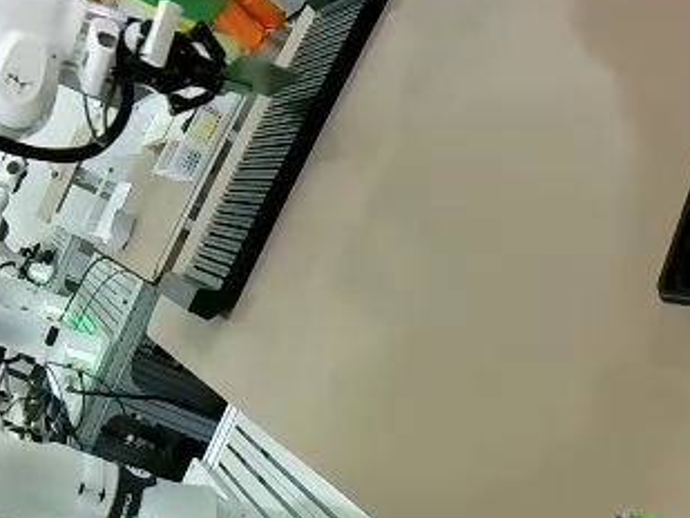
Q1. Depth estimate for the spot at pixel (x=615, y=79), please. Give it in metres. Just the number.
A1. 0.503

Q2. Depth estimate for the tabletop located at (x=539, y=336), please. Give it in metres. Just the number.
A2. 0.457

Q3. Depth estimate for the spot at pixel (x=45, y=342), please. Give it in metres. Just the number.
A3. 2.035

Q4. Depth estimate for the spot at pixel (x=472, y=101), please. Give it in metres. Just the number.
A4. 0.652

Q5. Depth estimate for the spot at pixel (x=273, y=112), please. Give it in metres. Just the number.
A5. 1.052

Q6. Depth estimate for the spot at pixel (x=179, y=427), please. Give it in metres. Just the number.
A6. 2.101

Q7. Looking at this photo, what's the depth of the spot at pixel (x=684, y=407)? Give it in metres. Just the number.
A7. 0.344

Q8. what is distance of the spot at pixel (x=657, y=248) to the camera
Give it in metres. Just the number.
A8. 0.406

